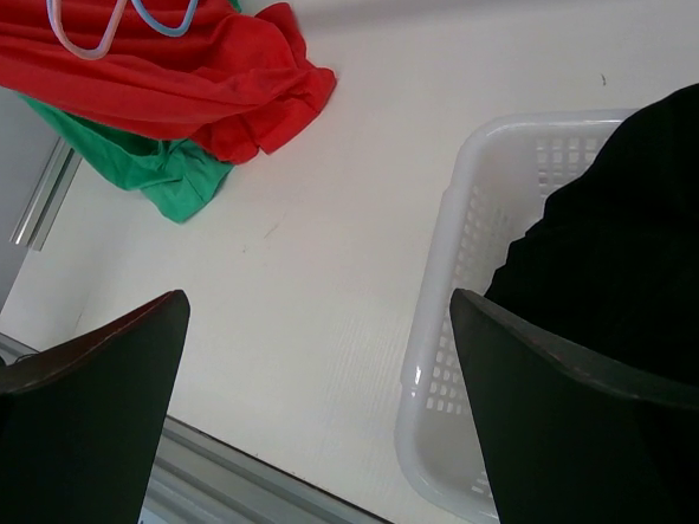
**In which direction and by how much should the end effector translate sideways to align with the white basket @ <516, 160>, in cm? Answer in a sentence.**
Lining my fingers up with the white basket @ <516, 160> takes a sideways move of 14.7 cm to the right.

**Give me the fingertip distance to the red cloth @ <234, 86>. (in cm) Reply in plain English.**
Straight-line range from the fingertips to the red cloth @ <234, 86>: 44.1 cm.

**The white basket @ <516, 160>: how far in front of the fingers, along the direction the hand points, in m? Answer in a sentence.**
Along the gripper's pointing direction, the white basket @ <516, 160> lies ahead of the fingertips by 0.189 m.

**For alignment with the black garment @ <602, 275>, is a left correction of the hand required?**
Nope.

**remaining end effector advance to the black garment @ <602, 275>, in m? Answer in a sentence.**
Along the gripper's pointing direction, the black garment @ <602, 275> lies ahead of the fingertips by 0.079 m.

